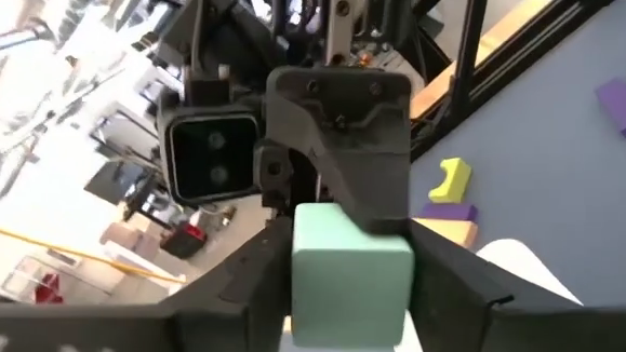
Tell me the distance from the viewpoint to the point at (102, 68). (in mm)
4272mm
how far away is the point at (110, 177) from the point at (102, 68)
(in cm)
135.6cm
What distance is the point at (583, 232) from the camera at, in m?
0.319m
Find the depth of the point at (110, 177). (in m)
4.223m
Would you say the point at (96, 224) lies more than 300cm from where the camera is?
yes
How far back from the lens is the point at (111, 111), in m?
4.421m
